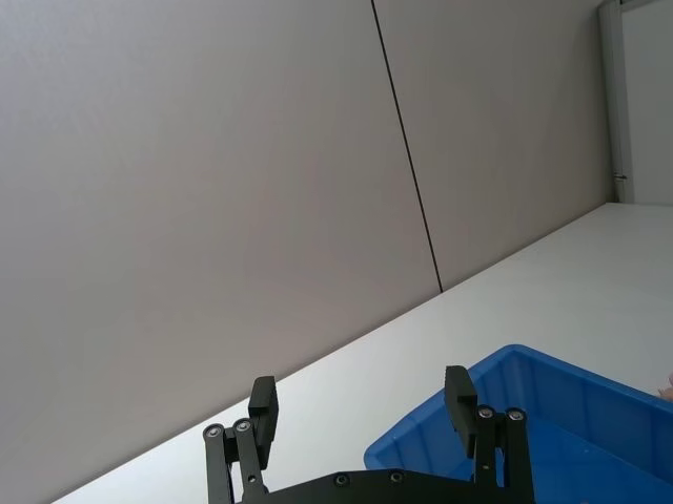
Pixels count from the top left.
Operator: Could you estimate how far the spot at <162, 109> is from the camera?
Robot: Approximately 44.6 centimetres
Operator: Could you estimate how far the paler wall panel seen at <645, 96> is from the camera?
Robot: Approximately 65.3 centimetres
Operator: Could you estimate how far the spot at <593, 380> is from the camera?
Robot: Approximately 30.8 centimetres
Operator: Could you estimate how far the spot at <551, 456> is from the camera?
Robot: Approximately 33.3 centimetres
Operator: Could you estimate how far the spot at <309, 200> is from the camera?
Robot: Approximately 53.4 centimetres
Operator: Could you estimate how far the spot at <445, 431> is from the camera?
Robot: Approximately 33.0 centimetres
